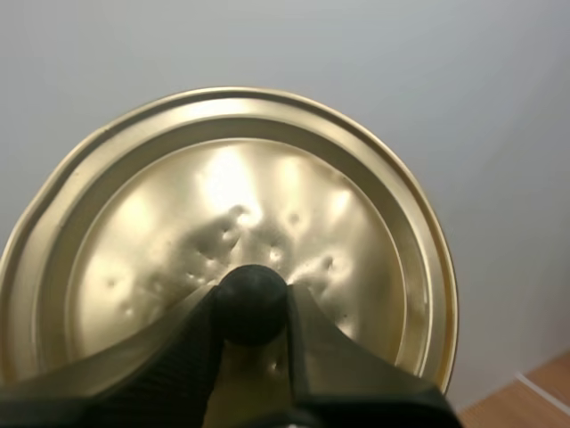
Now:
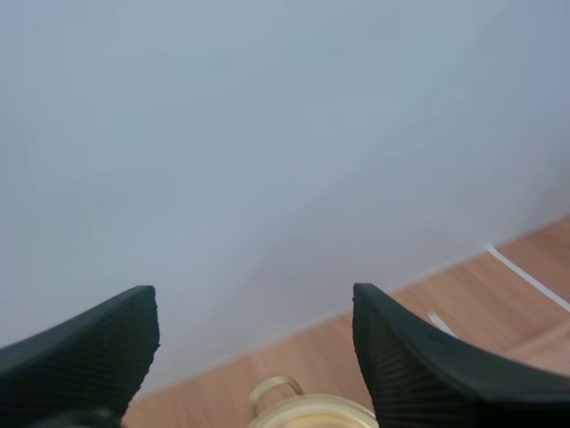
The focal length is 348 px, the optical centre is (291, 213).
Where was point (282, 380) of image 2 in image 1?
out of view
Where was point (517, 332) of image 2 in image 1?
out of view
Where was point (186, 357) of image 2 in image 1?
out of view
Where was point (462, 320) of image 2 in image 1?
out of view
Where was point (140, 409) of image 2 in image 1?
out of view
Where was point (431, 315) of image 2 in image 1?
out of view
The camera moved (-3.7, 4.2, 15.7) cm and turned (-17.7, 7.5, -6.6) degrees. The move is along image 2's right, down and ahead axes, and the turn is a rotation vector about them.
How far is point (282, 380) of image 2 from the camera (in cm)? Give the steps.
Match in image 1: out of view, so can't triangulate
Estimated depth: about 34.1 cm
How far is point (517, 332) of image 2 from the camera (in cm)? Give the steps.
Match in image 1: out of view, so can't triangulate
Estimated depth: about 44.3 cm
